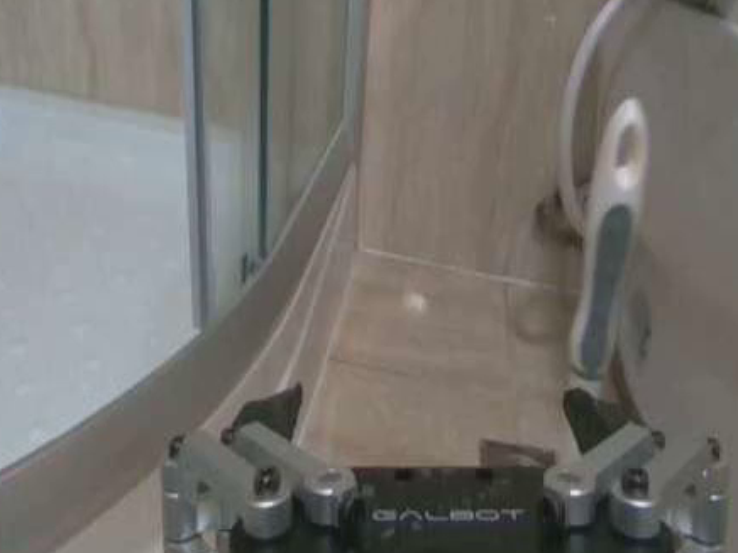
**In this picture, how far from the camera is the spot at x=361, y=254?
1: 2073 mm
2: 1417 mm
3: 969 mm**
3

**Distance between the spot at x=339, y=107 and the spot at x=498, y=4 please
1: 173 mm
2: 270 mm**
2

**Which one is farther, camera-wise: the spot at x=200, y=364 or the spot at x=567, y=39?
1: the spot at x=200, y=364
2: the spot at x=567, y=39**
2

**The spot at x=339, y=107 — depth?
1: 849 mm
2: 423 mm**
1

